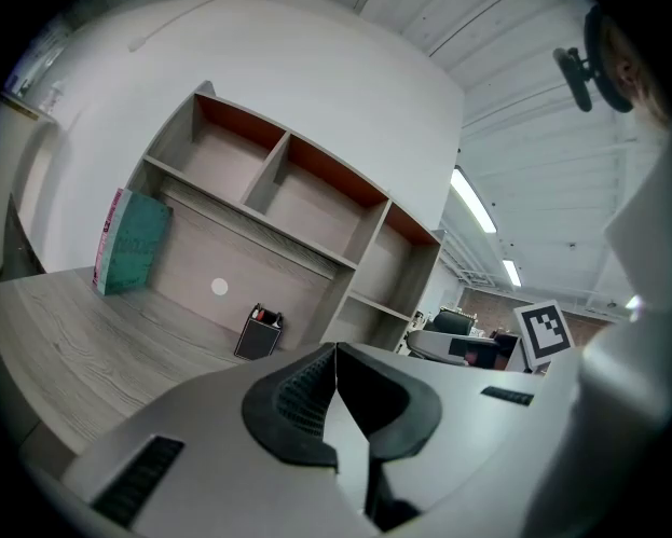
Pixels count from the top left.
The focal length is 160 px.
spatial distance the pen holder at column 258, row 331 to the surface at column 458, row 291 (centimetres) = 622.8
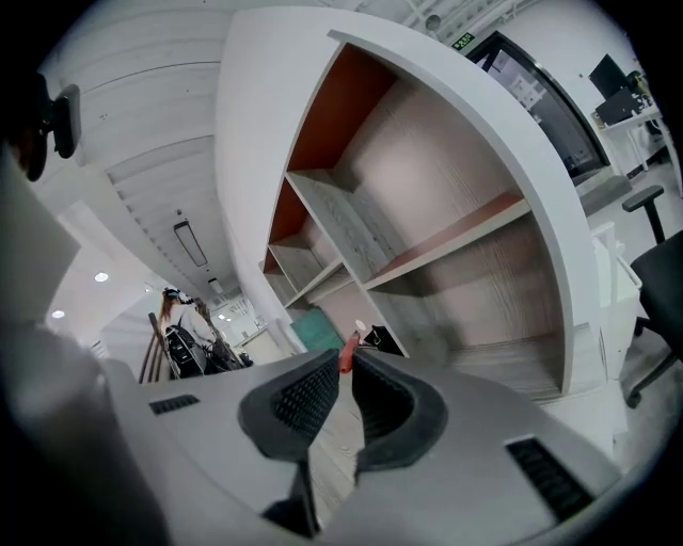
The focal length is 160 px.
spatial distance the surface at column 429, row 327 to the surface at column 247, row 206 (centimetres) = 117.6
